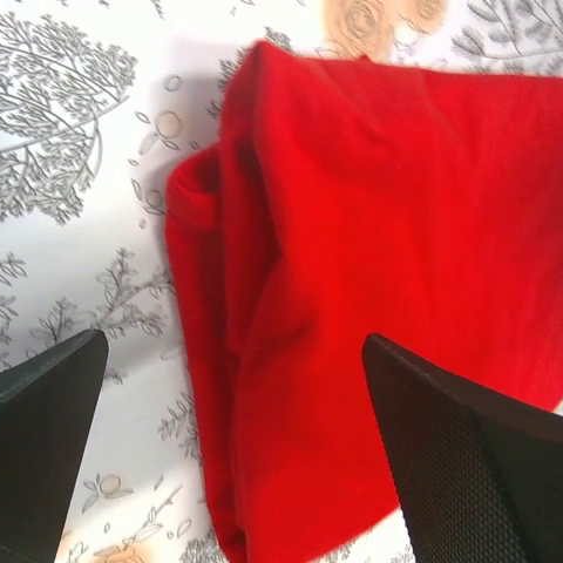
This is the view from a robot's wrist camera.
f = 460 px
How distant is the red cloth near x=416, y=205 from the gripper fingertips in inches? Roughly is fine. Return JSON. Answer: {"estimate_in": 4}
